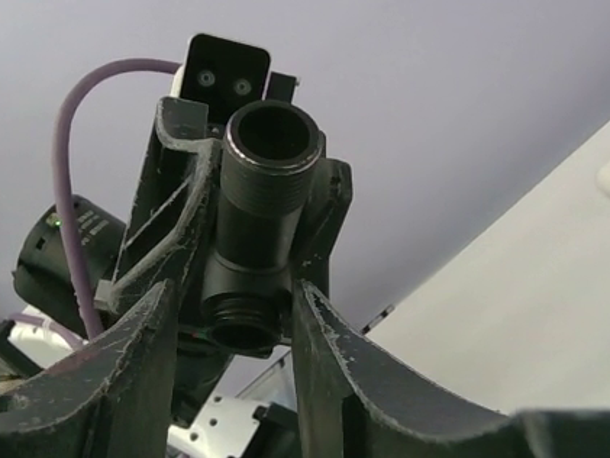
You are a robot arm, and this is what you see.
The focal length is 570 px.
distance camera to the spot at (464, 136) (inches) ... 29
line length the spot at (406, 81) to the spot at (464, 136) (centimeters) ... 11
